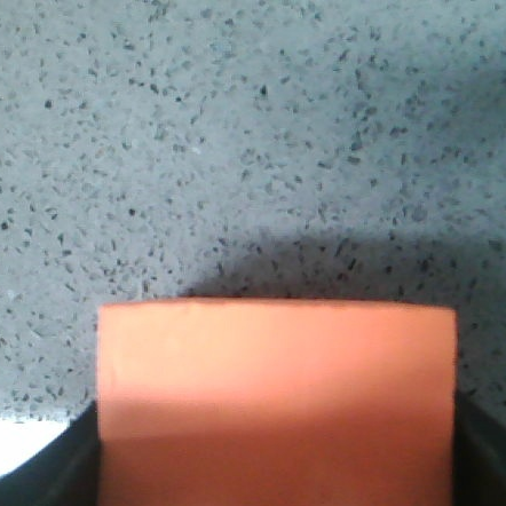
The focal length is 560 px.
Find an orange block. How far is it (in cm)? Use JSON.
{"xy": [269, 424], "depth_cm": 8.8}
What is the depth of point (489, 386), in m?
0.151
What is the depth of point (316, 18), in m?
0.159
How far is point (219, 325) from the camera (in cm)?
8.9
